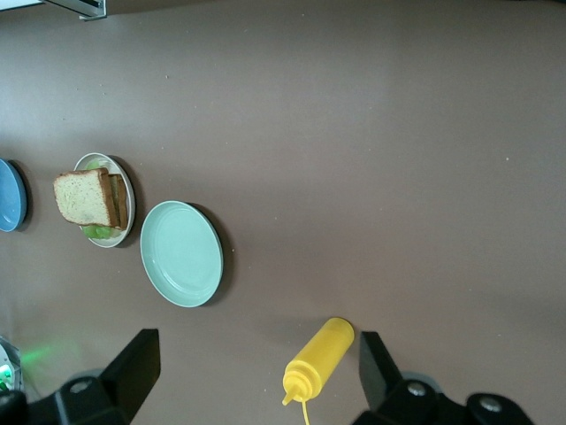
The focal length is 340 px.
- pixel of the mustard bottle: (318, 358)
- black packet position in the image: Not in view.
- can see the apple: No.
